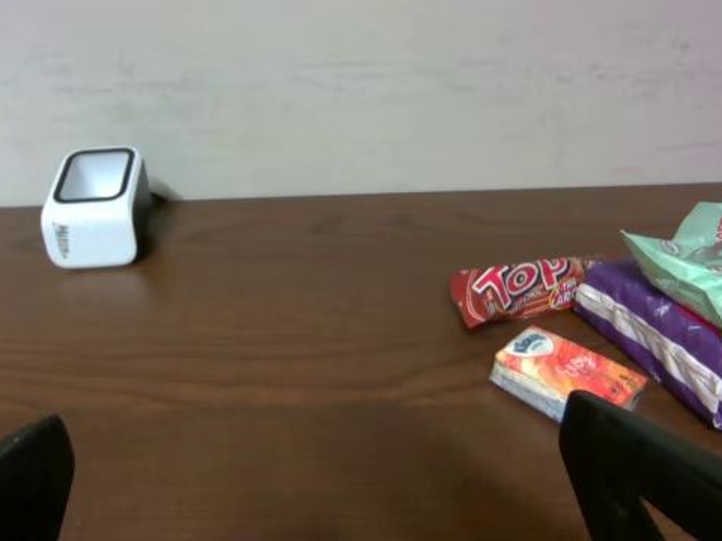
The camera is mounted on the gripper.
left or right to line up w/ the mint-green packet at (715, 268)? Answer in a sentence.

To line up with the mint-green packet at (715, 268), the gripper must shift right.

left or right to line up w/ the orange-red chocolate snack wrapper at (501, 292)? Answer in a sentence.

To line up with the orange-red chocolate snack wrapper at (501, 292), the gripper must shift right.

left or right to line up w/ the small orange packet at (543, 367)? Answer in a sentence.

To line up with the small orange packet at (543, 367), the gripper must shift right.

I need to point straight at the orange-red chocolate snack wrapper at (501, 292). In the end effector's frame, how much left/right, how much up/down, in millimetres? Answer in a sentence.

Aligning the claw with the orange-red chocolate snack wrapper at (501, 292) in the end effector's frame takes 147mm right and 95mm down.

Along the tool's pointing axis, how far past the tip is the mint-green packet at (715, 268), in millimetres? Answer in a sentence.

Depth-wise, along the approach, the mint-green packet at (715, 268) lies in front of the fingers by 195mm.

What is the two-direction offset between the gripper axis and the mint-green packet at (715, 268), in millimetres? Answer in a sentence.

The sideways and vertical offset from the gripper's axis to the mint-green packet at (715, 268) is 248mm right and 49mm down.

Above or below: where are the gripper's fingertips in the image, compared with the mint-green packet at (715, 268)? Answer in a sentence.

In the image, the gripper's fingertips are below the mint-green packet at (715, 268).

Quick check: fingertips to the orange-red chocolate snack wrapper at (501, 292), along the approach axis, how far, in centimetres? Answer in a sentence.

Only counting the approach direction, the orange-red chocolate snack wrapper at (501, 292) is forward of the fingertip plane by 25.0cm.

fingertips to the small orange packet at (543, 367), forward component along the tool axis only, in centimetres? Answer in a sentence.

The fingertips would draw even with the small orange packet at (543, 367) after a forward move of 17.5cm.

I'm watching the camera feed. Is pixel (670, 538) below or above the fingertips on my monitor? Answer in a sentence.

Pixel (670, 538) appears below the fingertips in the photo.

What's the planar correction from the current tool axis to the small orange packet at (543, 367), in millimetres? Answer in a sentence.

Aligning the claw with the small orange packet at (543, 367) in the gripper frame takes 148mm right and 108mm down.

